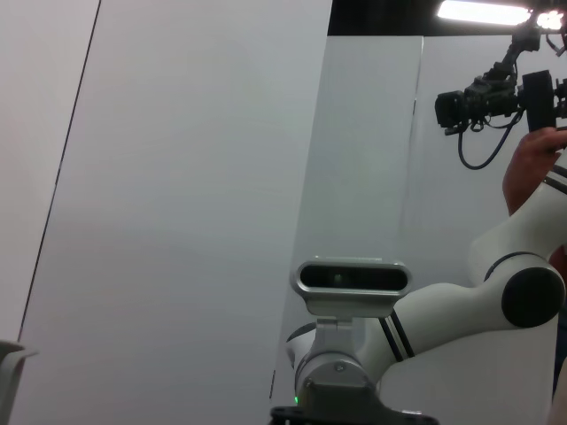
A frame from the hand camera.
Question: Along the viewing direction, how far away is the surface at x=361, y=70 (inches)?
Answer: About 38.6 inches.

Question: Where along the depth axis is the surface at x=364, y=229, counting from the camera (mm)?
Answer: About 944 millimetres.

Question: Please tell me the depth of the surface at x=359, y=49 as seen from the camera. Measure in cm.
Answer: About 100.8 centimetres.

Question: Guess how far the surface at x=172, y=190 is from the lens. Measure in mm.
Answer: About 892 millimetres.

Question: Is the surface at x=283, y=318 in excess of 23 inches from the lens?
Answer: Yes.

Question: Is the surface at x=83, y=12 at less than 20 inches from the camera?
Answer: No.

